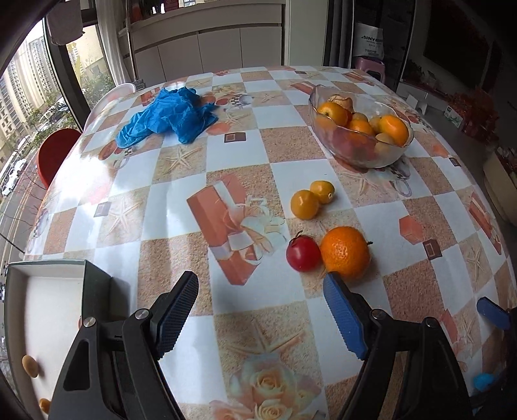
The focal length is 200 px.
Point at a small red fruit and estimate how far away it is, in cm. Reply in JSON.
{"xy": [303, 255], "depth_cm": 12.3}
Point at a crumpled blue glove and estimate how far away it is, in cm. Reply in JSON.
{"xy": [168, 116], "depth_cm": 19.9}
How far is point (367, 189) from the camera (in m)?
0.174
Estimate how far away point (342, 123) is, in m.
0.167
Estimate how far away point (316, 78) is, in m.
0.342
